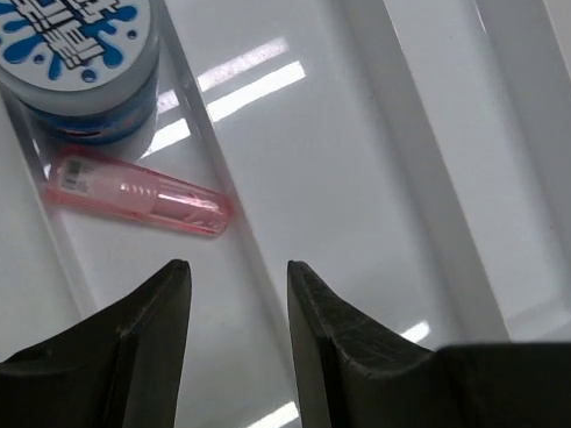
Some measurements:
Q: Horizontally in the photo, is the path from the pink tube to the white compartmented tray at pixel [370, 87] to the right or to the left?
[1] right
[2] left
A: [1]
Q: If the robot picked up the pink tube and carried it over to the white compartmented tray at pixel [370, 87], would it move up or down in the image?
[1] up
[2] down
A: [1]
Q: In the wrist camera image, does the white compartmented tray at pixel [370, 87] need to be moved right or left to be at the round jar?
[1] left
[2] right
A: [1]
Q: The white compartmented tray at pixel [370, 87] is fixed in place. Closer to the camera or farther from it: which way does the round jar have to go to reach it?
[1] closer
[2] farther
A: [2]
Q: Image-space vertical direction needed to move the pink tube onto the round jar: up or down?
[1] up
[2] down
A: [1]
